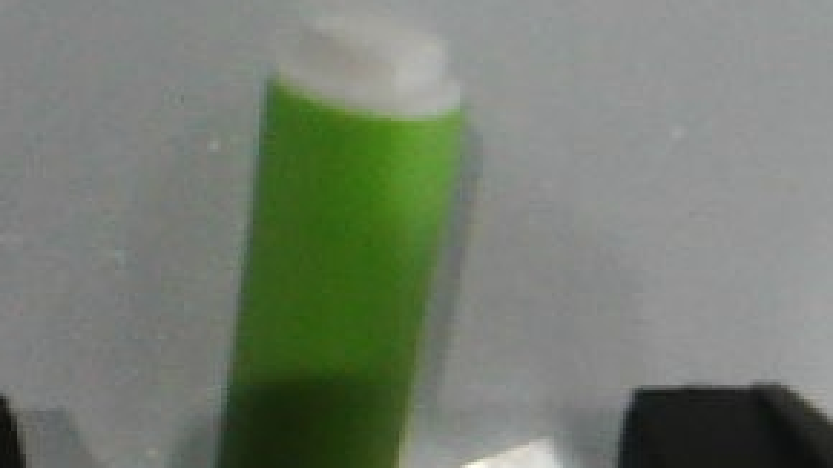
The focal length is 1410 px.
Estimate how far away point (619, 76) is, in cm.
12.3
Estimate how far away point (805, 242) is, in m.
0.13
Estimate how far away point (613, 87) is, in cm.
12.3
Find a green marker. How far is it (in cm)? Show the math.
Location: (360, 124)
Edge pixels: (224, 423), (397, 447)
Apparent span = √((397 - 224)² + (447 - 423)²) = 175 px
Actual span ≈ 1.4 cm
Distance from the camera = focal length × actual span / apparent span = 1410 × 1.4 / 175 = 11.3 cm
